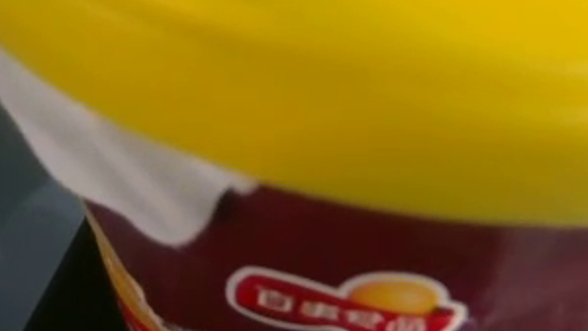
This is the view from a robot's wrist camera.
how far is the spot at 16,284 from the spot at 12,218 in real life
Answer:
approx. 3.0 cm
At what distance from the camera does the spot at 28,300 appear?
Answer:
approx. 23.9 cm
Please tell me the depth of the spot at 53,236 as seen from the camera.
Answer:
approx. 25.5 cm
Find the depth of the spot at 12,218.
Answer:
approx. 25.6 cm
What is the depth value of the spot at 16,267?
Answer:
approx. 24.5 cm
